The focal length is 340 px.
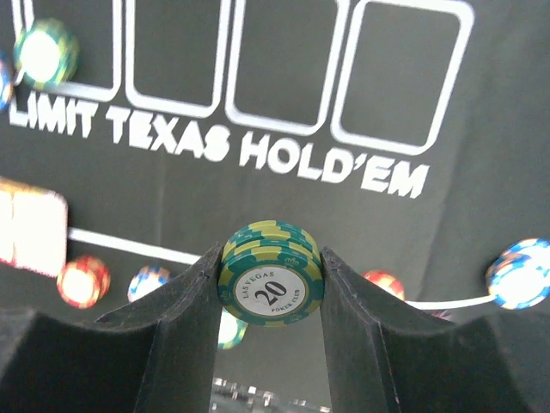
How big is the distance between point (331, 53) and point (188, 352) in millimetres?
211

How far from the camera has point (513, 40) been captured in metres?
0.21

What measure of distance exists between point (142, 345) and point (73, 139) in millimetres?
274

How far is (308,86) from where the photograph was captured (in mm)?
237

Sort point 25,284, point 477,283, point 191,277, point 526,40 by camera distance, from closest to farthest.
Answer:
point 191,277 → point 526,40 → point 477,283 → point 25,284

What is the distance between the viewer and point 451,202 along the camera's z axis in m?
0.25

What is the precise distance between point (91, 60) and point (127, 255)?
16.3cm

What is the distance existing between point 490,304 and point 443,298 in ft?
0.12

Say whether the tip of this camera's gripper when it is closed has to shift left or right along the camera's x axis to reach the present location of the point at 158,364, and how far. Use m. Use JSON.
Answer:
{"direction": "left", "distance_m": 0.020}

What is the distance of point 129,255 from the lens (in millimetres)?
304

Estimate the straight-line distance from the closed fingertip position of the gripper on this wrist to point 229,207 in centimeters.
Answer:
13.3

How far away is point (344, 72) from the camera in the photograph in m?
0.23

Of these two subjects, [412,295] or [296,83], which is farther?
[412,295]

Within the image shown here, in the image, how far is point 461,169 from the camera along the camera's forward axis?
240mm

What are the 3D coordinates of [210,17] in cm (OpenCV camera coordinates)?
(-4.5, -13.3, 23.1)

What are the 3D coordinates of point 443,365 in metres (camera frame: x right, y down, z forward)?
(0.023, 0.021, 0.046)

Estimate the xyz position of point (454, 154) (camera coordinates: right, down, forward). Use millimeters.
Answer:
(127, -39, 238)

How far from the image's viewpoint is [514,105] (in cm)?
22.2

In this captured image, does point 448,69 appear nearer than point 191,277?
No

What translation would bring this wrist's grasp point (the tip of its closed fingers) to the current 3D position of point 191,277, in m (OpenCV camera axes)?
(-0.025, 0.001, -0.044)

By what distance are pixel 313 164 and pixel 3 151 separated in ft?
0.87

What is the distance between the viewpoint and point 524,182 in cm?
23.7

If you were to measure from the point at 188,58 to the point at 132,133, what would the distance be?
0.07m

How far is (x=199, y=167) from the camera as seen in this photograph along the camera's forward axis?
26.8 centimetres

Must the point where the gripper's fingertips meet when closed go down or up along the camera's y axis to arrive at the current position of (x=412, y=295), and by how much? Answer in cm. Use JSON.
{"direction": "down", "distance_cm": 5.1}

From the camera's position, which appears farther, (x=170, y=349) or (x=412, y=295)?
(x=412, y=295)

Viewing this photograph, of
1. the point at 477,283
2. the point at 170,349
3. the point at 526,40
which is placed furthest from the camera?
the point at 477,283
